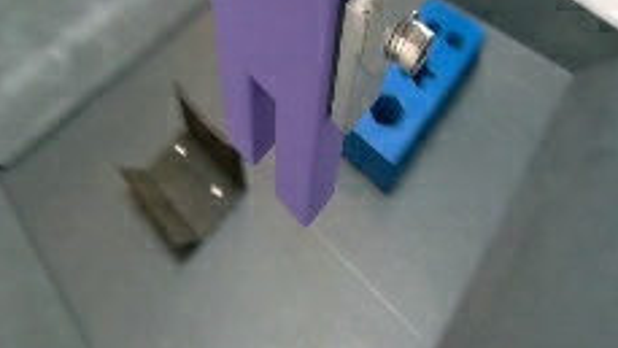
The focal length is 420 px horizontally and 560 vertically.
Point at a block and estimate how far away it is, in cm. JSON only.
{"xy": [387, 136], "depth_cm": 50.3}
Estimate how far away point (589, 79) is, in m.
0.555
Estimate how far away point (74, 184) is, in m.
0.569
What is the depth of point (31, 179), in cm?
58.0
